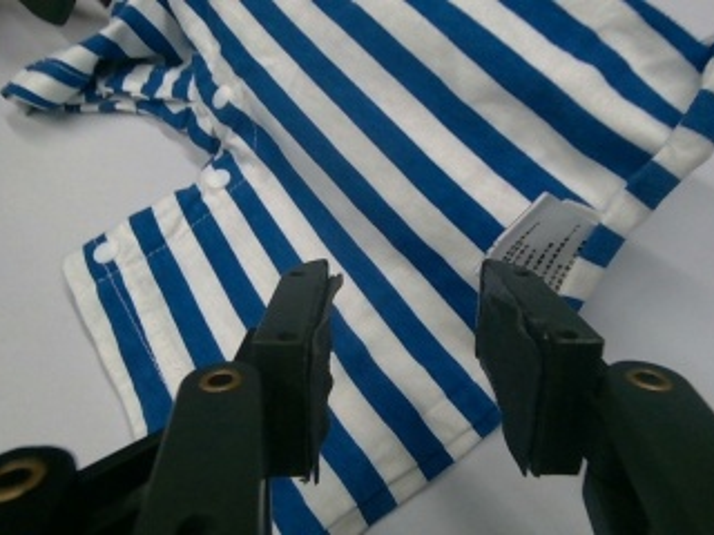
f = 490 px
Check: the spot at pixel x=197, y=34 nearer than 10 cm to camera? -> No
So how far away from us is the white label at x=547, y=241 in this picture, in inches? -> 4.7 in
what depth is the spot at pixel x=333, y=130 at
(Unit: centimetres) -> 16.6 cm
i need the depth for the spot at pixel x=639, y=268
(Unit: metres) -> 0.153 m
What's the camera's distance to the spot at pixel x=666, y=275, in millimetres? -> 150 mm
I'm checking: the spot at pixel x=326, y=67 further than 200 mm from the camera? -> No
